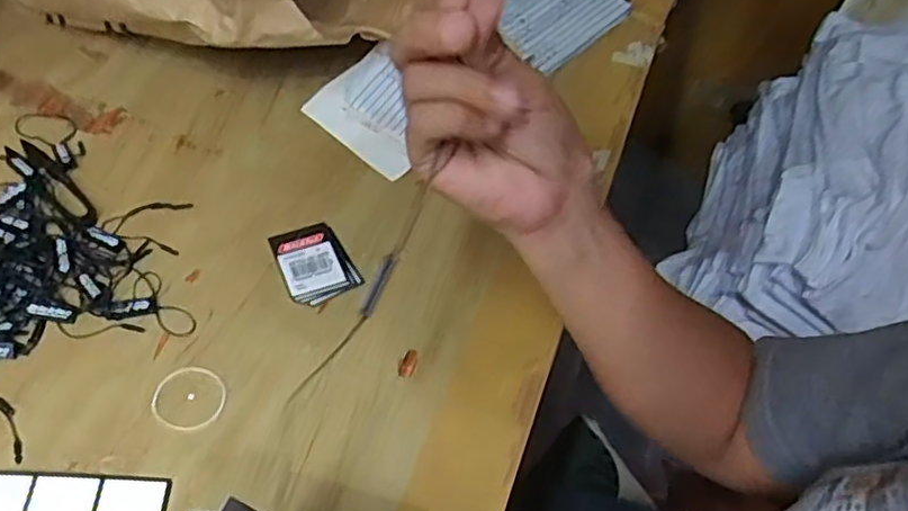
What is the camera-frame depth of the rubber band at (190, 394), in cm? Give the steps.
Edges: (150, 400), (226, 399)
Real span across the view ≈ 4.1 cm
Apparent span = √((226 − 150)² + (400 − 399)²) = 76 px
Focal length ≈ 680 px
Distance = focal length × real span / apparent span = 680 × 4.1 / 76 = 36.7 cm
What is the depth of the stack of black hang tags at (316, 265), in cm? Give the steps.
Edges: (303, 227), (333, 298)
Real span across the view ≈ 4.8 cm
Apparent span = √((333 − 303)² + (298 − 227)²) = 77 px
Distance = focal length × real span / apparent span = 680 × 4.8 / 77 = 42.4 cm
